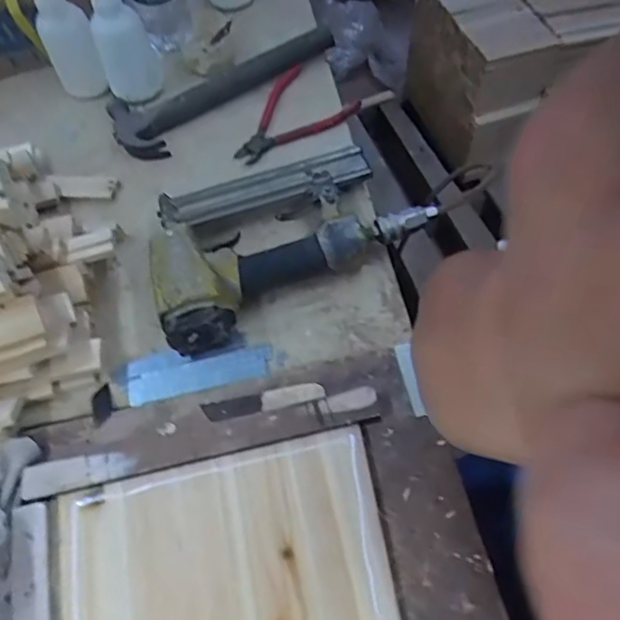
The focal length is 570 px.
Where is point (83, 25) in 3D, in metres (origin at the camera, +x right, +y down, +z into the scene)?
(-0.240, -0.301, 0.599)

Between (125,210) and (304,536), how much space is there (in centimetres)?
37.8

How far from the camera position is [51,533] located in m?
0.422

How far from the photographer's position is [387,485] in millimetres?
428

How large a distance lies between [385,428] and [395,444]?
1.4 centimetres

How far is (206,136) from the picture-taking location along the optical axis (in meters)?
0.617

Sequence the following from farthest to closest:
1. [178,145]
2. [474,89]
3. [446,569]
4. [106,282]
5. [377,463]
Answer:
[474,89] → [178,145] → [106,282] → [377,463] → [446,569]

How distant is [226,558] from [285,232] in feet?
0.968

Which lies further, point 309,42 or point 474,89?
point 474,89

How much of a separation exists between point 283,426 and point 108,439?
5.84 inches

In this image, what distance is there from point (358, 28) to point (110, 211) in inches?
45.38

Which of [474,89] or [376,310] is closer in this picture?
[376,310]

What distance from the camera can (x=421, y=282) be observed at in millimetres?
1234

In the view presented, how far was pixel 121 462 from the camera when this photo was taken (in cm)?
44.3

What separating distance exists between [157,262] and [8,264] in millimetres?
121

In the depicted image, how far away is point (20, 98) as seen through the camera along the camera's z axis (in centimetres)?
66.8

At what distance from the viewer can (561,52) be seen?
3.244 feet

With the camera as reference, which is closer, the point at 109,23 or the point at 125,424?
the point at 125,424

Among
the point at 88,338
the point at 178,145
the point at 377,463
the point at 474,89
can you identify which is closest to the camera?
the point at 377,463

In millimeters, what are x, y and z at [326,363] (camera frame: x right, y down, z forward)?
(14, 46, 482)

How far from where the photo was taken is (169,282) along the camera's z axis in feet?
1.539

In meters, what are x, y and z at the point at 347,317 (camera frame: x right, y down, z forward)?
(0.034, 0.007, 0.510)

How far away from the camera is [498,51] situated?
1193mm
